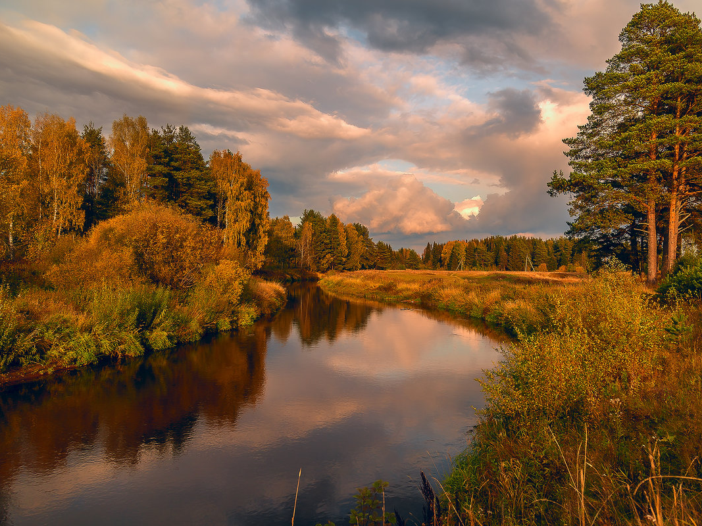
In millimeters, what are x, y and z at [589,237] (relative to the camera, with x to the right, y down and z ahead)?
(18321, -1975, 26901)

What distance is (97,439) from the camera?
9.32m

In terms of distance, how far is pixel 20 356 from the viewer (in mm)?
12765

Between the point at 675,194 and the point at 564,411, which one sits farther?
the point at 675,194

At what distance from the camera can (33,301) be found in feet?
45.5

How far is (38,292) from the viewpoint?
15.8 m

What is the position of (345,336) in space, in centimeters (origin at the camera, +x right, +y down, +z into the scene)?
(-30, 469, 2268)

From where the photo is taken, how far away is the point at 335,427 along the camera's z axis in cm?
1019

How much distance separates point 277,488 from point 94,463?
4303mm

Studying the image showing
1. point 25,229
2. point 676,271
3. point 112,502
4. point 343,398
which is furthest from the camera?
point 25,229

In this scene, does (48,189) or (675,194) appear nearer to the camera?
(675,194)

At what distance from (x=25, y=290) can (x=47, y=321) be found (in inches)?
140

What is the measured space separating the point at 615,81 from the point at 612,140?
11.8 feet

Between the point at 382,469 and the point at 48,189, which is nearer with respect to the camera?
the point at 382,469

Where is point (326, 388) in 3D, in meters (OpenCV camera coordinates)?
(-0.88, 4.67, 13.30)

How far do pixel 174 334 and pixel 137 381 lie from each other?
487 centimetres

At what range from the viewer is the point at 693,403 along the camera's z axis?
5.89 meters

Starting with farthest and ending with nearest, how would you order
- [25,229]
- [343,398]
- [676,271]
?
[25,229]
[676,271]
[343,398]

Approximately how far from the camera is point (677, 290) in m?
13.4

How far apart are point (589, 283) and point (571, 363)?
12.3 meters

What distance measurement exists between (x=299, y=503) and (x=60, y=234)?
117 ft

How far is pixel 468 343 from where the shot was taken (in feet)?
65.3

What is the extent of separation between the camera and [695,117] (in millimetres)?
19455
